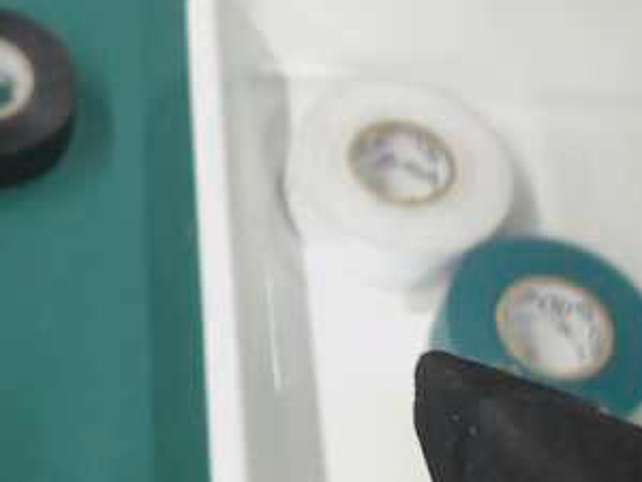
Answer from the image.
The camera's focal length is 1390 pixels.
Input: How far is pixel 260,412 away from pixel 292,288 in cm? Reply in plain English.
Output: Between pixel 260,412 and pixel 292,288, the distance is 5 centimetres.
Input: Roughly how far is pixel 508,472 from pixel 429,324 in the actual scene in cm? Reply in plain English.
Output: The direct distance between pixel 508,472 and pixel 429,324 works out to 33 centimetres.
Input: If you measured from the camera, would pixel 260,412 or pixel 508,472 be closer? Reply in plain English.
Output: Of pixel 260,412 and pixel 508,472, the one in front from the camera's view is pixel 508,472.
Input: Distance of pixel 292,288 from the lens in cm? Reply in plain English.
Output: The depth of pixel 292,288 is 45 centimetres.
